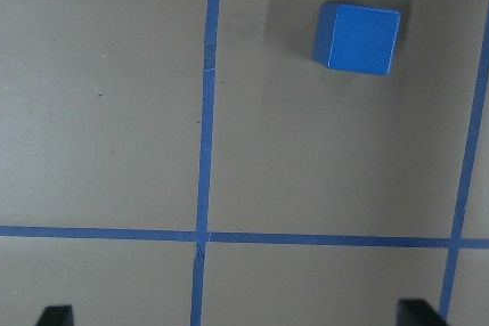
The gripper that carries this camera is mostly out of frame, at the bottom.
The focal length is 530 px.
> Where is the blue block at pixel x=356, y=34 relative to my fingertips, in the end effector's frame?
11.2 centimeters right; 9.7 centimeters up; 25.6 centimeters forward
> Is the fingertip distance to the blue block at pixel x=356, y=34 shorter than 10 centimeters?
no
